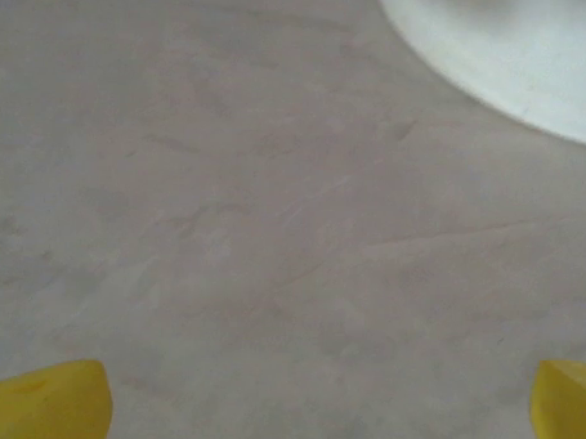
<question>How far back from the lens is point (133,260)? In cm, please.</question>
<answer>Approx. 16.5cm.</answer>
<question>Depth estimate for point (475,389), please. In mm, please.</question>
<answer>Approx. 146mm.</answer>
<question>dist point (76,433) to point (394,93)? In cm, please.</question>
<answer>Approx. 16.8cm.</answer>
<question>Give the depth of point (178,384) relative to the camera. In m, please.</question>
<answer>Approx. 0.146m.</answer>
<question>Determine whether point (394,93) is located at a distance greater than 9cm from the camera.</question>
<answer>Yes.</answer>
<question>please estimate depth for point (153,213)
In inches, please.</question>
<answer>Approx. 6.9in.</answer>
